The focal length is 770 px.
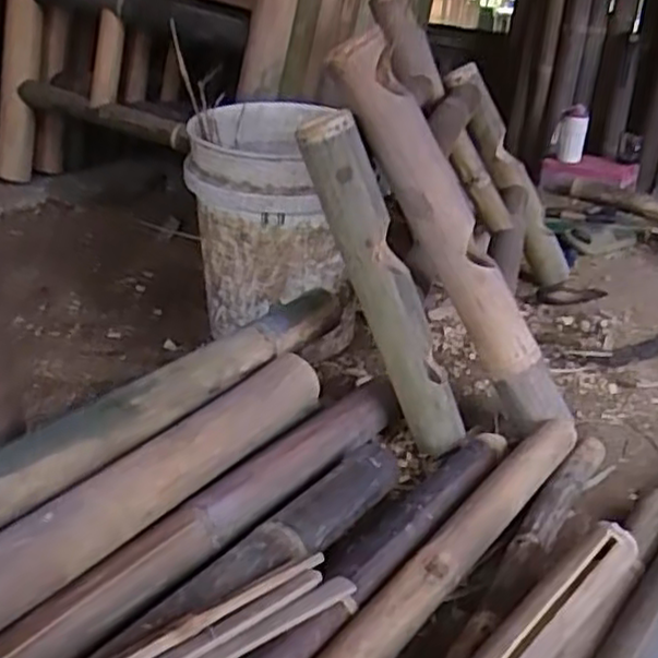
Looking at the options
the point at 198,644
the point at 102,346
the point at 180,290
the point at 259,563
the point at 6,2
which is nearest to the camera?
the point at 198,644

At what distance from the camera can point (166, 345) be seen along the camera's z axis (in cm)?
133.4

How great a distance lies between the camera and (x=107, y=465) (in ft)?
2.668

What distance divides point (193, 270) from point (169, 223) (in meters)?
0.147

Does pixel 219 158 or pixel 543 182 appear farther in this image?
pixel 543 182

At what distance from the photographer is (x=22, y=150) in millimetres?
1838

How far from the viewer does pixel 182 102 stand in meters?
1.656

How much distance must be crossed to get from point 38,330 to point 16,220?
51.0cm

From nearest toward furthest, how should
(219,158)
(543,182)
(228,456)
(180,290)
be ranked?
(228,456)
(219,158)
(180,290)
(543,182)

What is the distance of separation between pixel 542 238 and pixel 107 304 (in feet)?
2.984

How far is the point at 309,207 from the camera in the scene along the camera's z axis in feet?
3.741

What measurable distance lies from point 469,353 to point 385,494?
0.439 meters

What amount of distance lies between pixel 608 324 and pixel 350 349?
0.555 metres

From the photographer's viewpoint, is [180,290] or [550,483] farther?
[180,290]

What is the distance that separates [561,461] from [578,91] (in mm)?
2089

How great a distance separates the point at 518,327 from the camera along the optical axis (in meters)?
1.040

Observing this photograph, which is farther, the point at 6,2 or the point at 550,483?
the point at 6,2

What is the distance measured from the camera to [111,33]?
5.269 feet

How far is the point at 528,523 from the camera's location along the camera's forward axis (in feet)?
2.906

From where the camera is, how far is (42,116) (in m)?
1.786

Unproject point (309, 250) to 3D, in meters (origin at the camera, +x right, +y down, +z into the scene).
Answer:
(-0.029, -0.120, 1.200)

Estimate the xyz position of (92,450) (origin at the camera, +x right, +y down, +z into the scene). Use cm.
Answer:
(-24.7, 12.7, 81.0)

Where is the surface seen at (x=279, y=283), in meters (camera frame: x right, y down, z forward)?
(-0.076, -0.071, 1.221)
